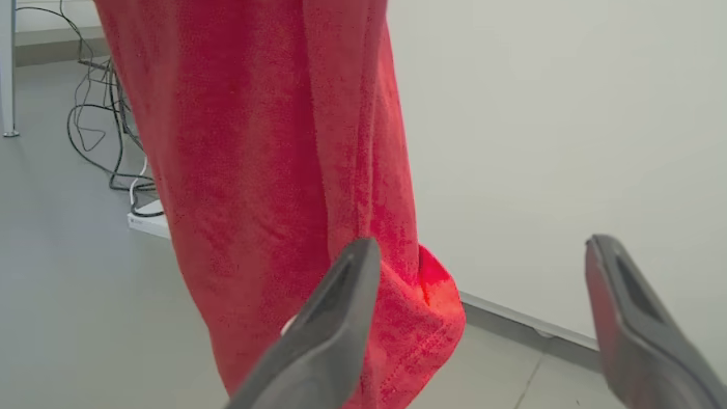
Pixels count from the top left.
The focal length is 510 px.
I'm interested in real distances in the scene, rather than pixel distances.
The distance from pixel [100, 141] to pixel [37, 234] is 47.2 centimeters.
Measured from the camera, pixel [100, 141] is 153.5 centimeters away.
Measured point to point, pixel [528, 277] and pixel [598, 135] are 26.7 centimeters apart.
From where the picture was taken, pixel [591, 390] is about 77.8 centimeters away.
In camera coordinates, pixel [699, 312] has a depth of 67.5 centimeters.
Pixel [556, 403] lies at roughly 76.3 centimeters from the camera.
